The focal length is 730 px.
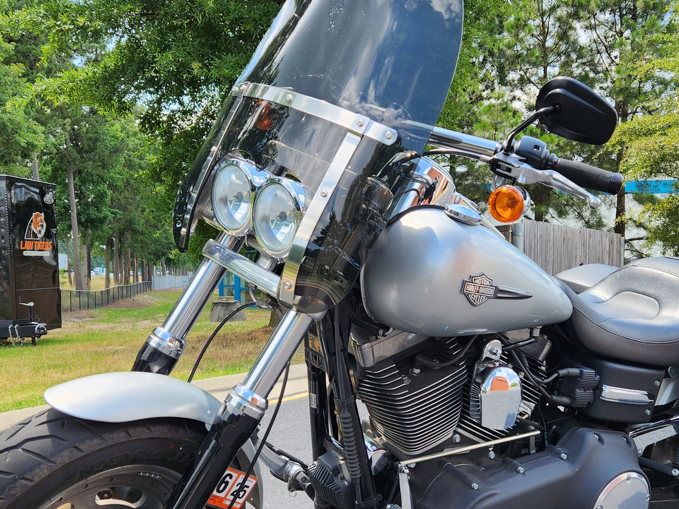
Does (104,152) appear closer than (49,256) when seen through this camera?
No

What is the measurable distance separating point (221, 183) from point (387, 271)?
0.54 m

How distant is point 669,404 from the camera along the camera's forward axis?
111 inches

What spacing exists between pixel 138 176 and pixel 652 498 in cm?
1557

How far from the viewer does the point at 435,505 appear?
2170 millimetres

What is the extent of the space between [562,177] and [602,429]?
0.91 metres

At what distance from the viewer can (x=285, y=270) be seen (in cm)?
197

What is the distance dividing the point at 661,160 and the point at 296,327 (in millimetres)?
19363

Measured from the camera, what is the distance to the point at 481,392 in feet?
7.23

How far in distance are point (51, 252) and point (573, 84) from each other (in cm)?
1390

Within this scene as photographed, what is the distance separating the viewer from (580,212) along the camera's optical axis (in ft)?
79.0

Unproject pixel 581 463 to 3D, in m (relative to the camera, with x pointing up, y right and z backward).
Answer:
(-0.69, 0.79, -2.31)

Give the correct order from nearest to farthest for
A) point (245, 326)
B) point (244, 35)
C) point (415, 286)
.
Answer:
point (415, 286) → point (244, 35) → point (245, 326)

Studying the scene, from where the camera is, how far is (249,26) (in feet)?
39.5

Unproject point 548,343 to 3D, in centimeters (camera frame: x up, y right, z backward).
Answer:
(-32, 75, -255)

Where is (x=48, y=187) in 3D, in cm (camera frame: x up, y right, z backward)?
(126, -562, -1445)

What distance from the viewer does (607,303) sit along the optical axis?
2676 mm

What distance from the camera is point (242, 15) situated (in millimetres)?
11875

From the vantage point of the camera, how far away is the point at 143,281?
73.9 metres

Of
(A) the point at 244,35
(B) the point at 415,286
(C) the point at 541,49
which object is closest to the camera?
(B) the point at 415,286

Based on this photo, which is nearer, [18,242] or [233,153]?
[233,153]

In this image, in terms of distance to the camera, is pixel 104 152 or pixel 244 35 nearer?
pixel 244 35

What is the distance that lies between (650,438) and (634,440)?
109 mm
